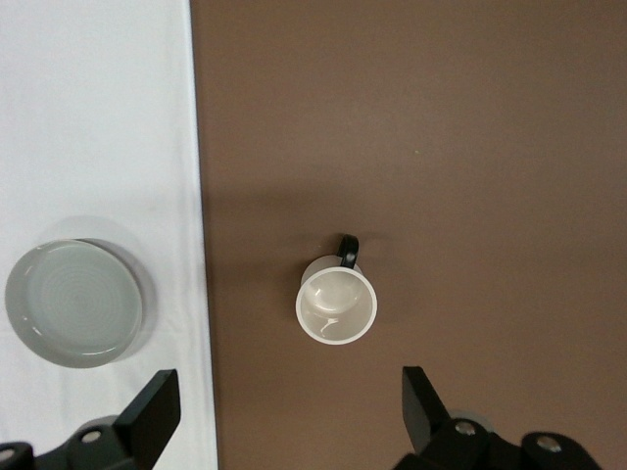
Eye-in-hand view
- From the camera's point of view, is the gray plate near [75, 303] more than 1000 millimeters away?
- no
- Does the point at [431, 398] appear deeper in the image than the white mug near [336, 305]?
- no
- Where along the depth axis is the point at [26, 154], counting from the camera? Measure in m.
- 0.50 meters
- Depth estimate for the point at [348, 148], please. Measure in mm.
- 497 millimeters
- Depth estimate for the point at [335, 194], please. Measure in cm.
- 51 centimeters
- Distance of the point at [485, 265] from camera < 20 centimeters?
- no
